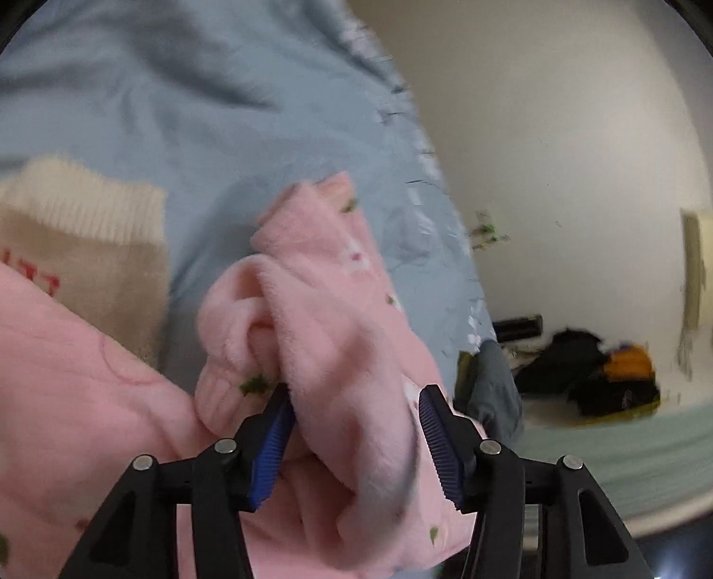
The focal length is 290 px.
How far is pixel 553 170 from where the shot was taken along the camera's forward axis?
1357 mm

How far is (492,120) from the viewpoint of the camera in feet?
4.614

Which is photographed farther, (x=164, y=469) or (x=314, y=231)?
(x=314, y=231)

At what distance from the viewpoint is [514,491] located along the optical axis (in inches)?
1.93

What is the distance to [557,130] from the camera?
122.9 centimetres

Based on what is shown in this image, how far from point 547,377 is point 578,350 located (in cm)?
30.4

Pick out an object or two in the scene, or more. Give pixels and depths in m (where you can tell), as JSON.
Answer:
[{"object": "cream knit sweater", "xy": [73, 243]}, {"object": "pink fleece garment", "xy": [330, 319], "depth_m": 0.114}]

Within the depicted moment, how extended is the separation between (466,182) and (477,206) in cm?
17.0

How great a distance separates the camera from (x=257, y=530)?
8.9 cm

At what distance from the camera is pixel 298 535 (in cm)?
9.0

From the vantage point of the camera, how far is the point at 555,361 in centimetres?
166.7

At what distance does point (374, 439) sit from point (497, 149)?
1.860 m

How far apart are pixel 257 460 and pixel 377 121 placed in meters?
0.646

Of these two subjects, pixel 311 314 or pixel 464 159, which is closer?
pixel 311 314

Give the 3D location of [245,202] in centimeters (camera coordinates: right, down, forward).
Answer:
(-9.4, -7.6, 23.3)

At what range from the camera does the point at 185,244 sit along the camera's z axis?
0.188 m

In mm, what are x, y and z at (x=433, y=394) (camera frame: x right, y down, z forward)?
(28, 38, 101)

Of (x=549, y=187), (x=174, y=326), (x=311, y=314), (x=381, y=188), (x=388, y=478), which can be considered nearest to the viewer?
(x=388, y=478)
